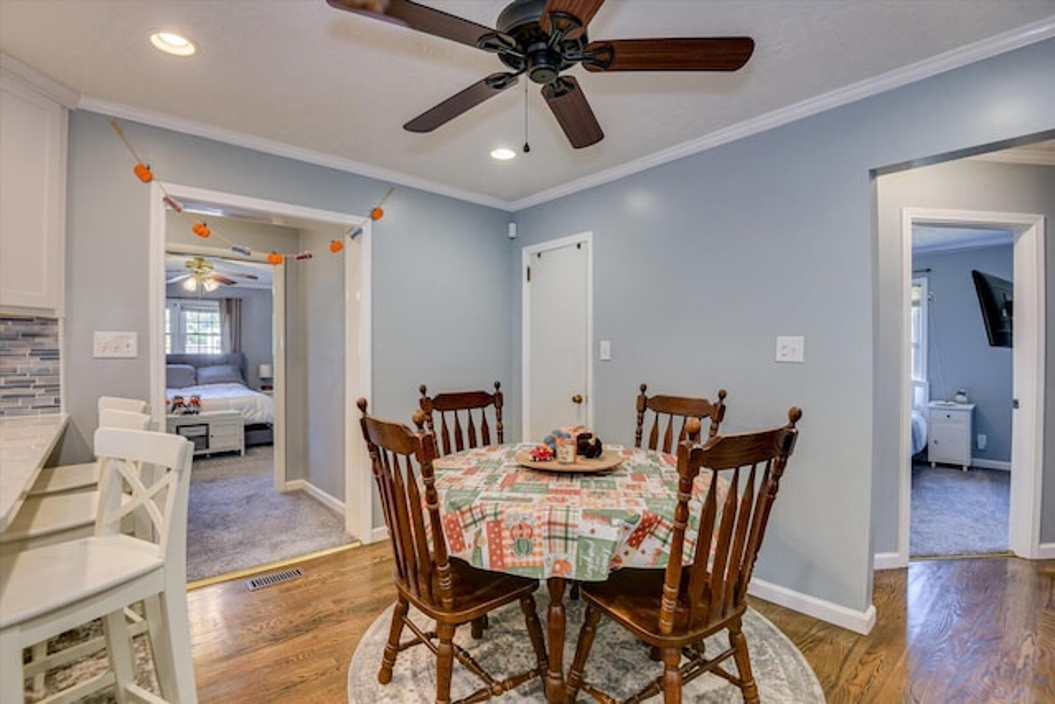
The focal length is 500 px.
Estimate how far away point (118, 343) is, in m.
2.39
